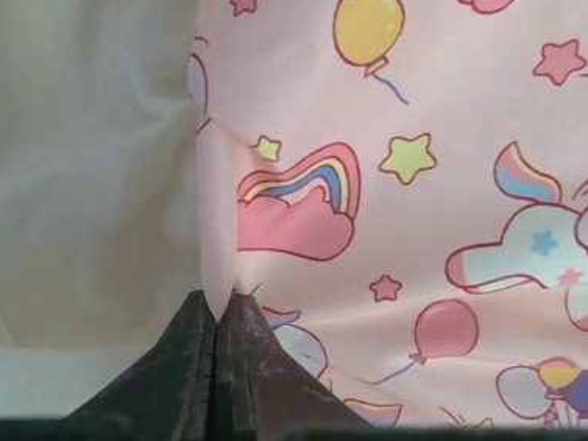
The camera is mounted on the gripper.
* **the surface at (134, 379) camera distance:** 90 millimeters
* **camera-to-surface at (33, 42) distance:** 234 millimeters
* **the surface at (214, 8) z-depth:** 158 millimeters
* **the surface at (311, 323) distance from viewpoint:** 179 millimeters
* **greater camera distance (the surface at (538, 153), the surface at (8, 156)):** The surface at (8, 156)
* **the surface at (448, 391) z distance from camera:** 195 millimeters
